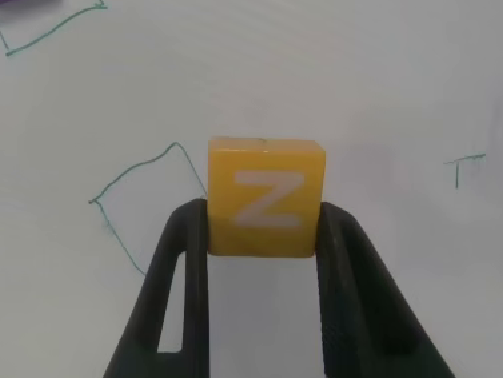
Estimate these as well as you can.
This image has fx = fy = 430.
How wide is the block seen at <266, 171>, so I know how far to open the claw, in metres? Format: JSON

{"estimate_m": 0.030}

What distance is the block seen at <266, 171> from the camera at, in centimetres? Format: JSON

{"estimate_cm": 11.3}

